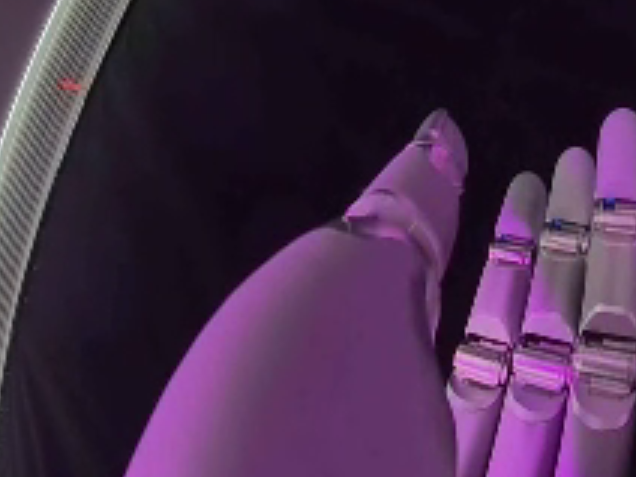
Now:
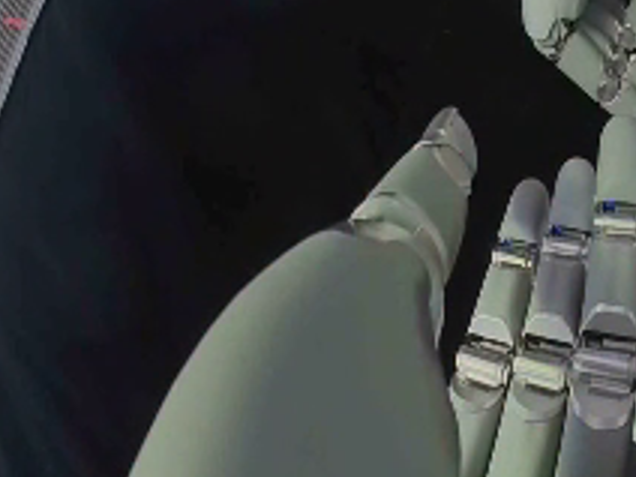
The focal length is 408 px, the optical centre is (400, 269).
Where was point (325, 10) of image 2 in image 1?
[381, 84]
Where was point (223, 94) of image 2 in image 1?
[280, 168]
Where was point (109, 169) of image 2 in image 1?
[164, 237]
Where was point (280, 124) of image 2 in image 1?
[339, 201]
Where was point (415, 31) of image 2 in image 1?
[474, 106]
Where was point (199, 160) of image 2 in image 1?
[257, 234]
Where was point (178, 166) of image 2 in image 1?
[236, 239]
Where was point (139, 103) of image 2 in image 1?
[194, 173]
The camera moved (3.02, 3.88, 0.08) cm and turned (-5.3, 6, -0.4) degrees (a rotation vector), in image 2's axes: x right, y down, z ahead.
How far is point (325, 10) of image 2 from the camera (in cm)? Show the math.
In image 1: (381, 84)
Lens distortion: too large to triangulate
Estimated depth ~ 64.2 cm
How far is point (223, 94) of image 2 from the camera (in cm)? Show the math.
In image 1: (280, 168)
Lens distortion: too large to triangulate
Estimated depth ~ 66.5 cm
